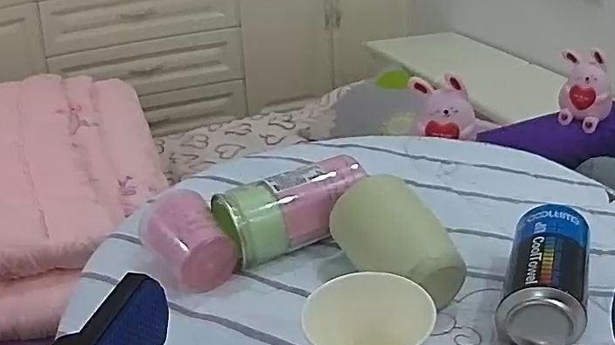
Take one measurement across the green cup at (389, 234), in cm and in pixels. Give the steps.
True size ≈ 11.9 cm
Endpoints: (348, 190), (451, 302)
Size in pixels = √((451 - 348)² + (302 - 190)²) = 152 px
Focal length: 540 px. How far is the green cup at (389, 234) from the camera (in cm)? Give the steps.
Depth = focal length · true size / size in pixels = 540 · 11.9 / 152 = 42.3 cm
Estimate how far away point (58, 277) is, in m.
0.743
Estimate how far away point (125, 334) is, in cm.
8.8
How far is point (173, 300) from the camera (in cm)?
39.3
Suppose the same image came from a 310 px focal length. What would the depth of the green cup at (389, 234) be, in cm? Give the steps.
Depth = focal length · true size / size in pixels = 310 · 11.9 / 152 = 24.3 cm
